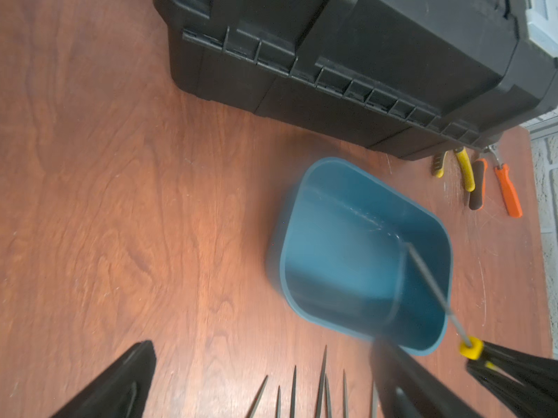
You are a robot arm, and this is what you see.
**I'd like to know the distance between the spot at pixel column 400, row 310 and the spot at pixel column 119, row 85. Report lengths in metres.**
Roughly 0.445 m

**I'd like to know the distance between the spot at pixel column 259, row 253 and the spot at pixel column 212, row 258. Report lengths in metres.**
Roughly 0.055 m

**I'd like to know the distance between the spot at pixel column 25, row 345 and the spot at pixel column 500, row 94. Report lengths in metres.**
Roughly 0.473 m

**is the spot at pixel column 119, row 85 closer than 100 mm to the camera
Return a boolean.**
False

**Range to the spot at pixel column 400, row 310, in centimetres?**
Roughly 34.9 cm

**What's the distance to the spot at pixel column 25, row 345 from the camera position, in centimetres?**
Roughly 18.1 cm

